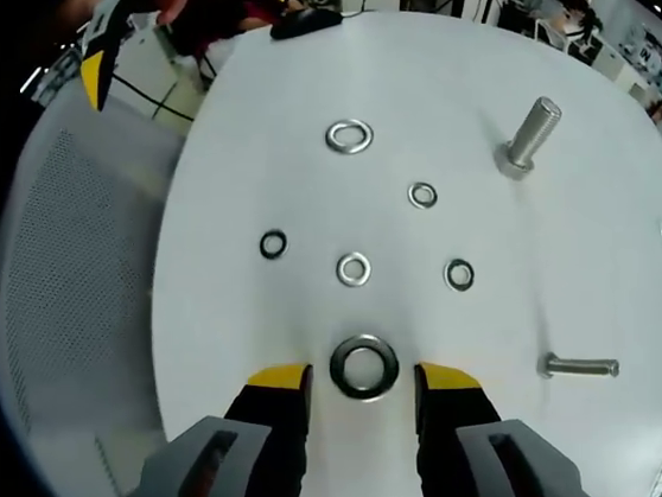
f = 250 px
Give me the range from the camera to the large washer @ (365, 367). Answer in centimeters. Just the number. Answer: 11.9
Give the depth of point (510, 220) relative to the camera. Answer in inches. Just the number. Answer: 5.3
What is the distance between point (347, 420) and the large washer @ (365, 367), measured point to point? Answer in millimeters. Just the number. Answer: 32
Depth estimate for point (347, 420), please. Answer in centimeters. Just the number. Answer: 10.9
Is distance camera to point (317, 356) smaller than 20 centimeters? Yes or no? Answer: Yes
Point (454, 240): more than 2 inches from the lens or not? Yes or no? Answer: Yes
